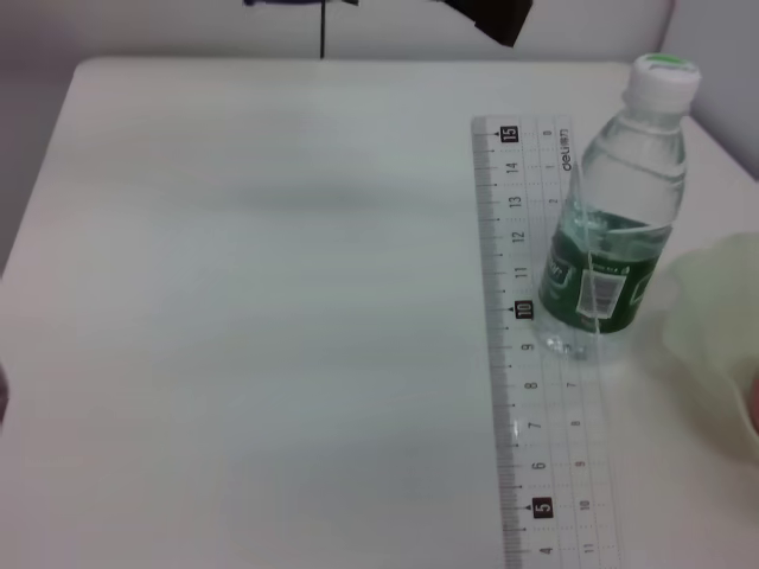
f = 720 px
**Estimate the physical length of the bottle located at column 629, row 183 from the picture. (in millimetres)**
177

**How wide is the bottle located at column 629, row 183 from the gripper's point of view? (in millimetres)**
55

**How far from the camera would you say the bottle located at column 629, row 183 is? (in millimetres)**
373

